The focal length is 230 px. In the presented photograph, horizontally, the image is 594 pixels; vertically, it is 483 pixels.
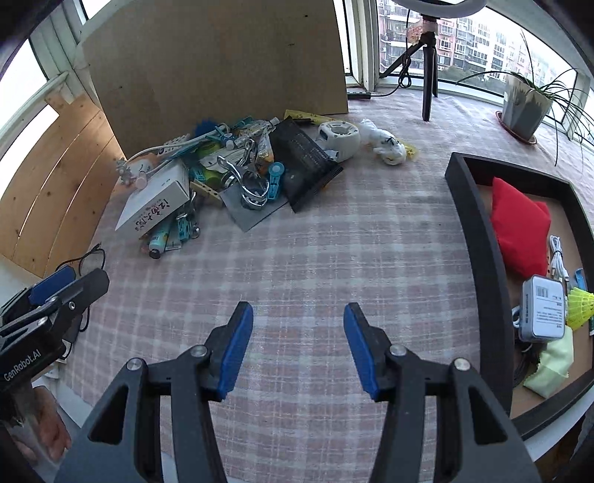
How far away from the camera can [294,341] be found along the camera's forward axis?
21.1cm

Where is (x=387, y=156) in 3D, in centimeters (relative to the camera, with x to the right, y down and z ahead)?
(12.8, -12.9, 28.6)

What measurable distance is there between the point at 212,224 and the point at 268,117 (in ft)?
0.814

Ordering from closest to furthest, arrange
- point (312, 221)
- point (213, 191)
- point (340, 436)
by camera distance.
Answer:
1. point (340, 436)
2. point (312, 221)
3. point (213, 191)

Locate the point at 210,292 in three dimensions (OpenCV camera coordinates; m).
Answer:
(-0.100, 0.050, 0.251)

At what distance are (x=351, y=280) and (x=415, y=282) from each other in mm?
69

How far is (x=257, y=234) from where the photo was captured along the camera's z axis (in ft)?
0.908

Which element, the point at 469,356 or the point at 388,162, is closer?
the point at 469,356

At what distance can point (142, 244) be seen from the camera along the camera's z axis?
314mm

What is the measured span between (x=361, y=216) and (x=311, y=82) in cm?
27.4

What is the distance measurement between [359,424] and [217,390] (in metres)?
0.173

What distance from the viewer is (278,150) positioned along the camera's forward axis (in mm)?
300

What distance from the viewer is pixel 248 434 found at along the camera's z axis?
170 millimetres

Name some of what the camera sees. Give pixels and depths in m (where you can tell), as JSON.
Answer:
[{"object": "red cushion", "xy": [520, 227]}, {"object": "white adapter box", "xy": [542, 312]}, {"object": "black tray", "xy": [479, 238], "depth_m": 0.186}, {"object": "tape roll", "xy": [340, 138], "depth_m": 0.270}, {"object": "yellow shuttlecock", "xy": [579, 303]}]

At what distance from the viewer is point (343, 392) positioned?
179 mm

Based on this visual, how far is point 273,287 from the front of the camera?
24.1cm

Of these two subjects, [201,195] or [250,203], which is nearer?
[250,203]

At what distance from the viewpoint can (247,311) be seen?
0.351 ft
